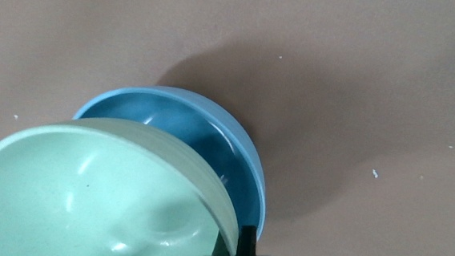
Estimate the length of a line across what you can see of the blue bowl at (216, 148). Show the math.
True size ~ 11.0 cm
Edge pixels: (115, 90), (264, 189)
Size in the image = sqrt((264 - 115)**2 + (189 - 90)**2) = 179 px
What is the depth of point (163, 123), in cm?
21.0
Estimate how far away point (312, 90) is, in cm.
20.3
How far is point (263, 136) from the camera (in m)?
0.221
